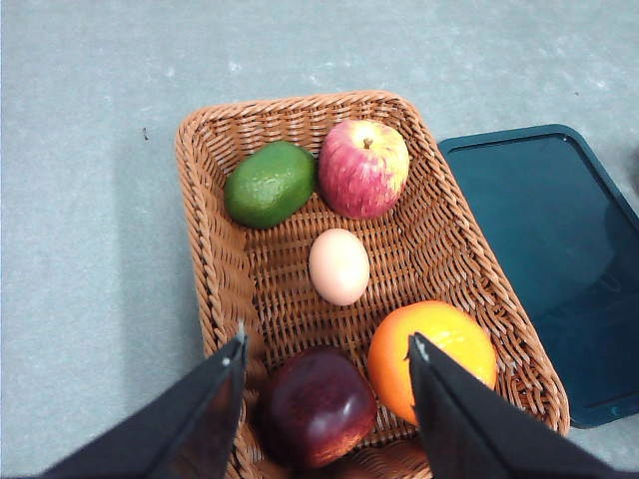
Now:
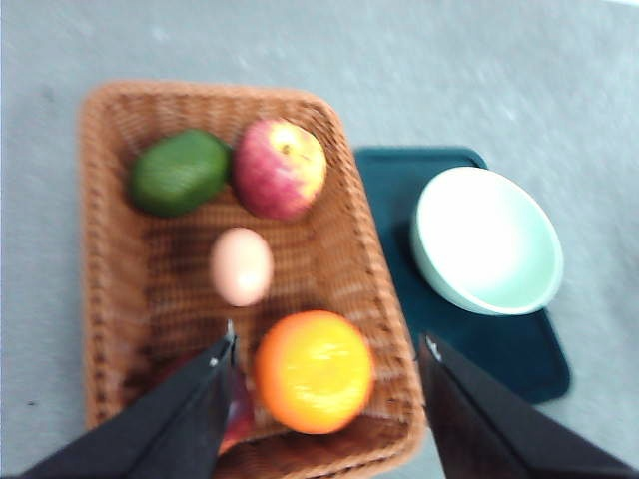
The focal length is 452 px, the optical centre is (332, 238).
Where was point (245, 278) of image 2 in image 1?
[346, 277]
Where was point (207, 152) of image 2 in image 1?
[292, 159]
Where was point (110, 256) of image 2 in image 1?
[216, 266]
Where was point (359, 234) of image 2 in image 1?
[456, 219]
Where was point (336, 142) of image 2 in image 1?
[417, 132]
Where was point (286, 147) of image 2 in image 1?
[368, 141]
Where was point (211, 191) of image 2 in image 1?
[300, 197]
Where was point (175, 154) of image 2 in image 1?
[264, 164]
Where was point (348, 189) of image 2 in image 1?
[437, 176]
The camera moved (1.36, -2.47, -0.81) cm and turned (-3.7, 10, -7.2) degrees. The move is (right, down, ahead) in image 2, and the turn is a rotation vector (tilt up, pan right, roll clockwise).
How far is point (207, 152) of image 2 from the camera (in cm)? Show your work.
Same point in image 1: (292, 159)
Lens distortion: small
Corrected for the turn = (292, 159) rotated by (3.7, -10, 7.2) degrees = (222, 116)
Parallax in y = 116 - 152 = -36 px
Pixels from centre = 116 - 238 = -122 px
Depth = (focal length × move down - pixels from centre × move ahead) / parallax = (452 × (-2.47) - (-122) × (-0.81)) / (-36) = (-1116.44 - 98.82) / (-36) = -1215.26 / (-36) = 33.8 cm
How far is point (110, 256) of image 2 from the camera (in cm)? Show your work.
Same point in image 1: (216, 266)
Lens distortion: small
Corrected for the turn = (216, 266) rotated by (3.7, -10, 7.2) degrees = (126, 217)
Parallax in y = 217 - 256 = -39 px
Pixels from centre = 217 - 238 = -21 px
Depth = (focal length × move down - pixels from centre × move ahead) / parallax = (452 × (-2.47) - (-21) × (-0.81)) / (-39) = (-1116.44 - 17.01) / (-39) = -1133.45 / (-39) = 29.1 cm
